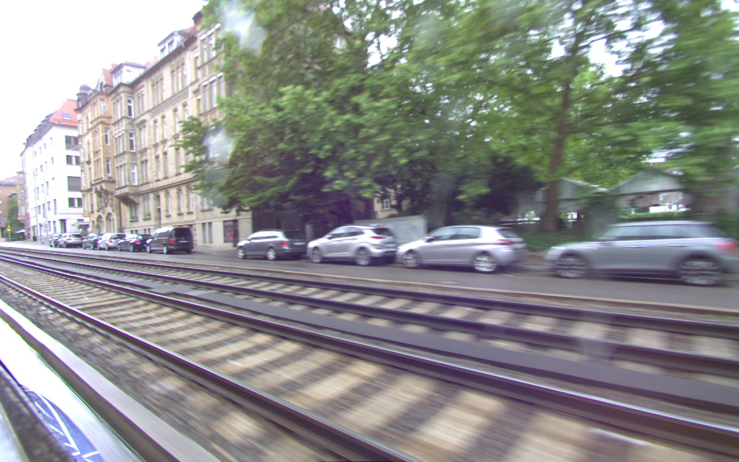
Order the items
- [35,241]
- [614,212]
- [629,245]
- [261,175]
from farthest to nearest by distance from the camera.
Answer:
[35,241] → [261,175] → [614,212] → [629,245]

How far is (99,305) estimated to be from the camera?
7.97 meters

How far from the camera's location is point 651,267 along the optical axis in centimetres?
895

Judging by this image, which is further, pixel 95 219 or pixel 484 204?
pixel 95 219

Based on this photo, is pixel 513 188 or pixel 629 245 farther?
pixel 513 188

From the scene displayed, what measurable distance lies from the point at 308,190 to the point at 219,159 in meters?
6.31

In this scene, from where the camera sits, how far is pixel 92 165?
170 feet

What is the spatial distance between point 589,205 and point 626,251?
11.8 metres

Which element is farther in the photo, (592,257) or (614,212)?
(614,212)

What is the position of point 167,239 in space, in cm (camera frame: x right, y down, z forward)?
(-1337, 65, 2618)

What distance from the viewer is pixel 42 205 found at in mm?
72761

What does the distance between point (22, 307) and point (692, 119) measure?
56.0ft

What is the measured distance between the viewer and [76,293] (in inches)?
378

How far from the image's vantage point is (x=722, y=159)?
413 inches

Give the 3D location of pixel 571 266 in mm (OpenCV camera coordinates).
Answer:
(5427, 935, 10033)

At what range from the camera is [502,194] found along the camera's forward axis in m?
18.4

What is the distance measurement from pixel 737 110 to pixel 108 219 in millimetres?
57767

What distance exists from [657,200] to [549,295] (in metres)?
15.5

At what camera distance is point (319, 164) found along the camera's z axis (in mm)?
21210

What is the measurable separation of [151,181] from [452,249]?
37032 millimetres

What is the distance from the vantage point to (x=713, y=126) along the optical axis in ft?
37.0

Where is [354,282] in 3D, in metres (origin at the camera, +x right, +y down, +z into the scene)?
(-0.21, 1.16, 8.71)

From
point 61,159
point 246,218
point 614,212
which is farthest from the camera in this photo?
point 61,159
